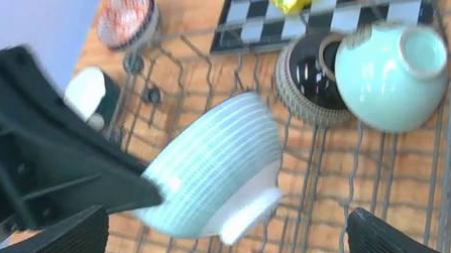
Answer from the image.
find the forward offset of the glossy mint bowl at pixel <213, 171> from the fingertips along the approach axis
Something like 6.5 cm.
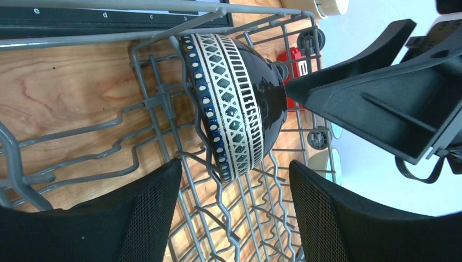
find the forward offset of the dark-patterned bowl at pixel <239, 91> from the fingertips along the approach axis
Something like 2.0 cm.
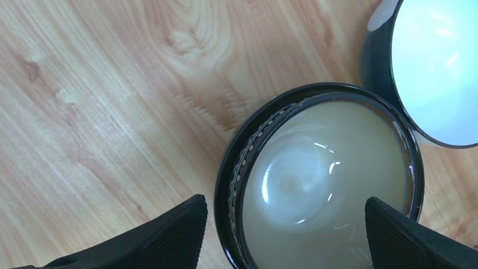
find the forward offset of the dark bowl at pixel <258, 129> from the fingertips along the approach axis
Something like 2.6 cm.
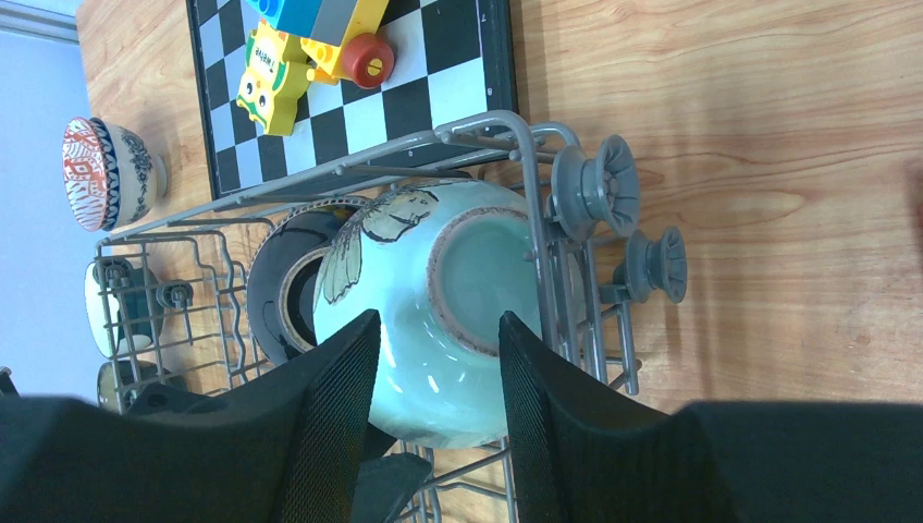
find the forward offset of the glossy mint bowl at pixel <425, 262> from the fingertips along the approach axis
Something like 2.6 cm.
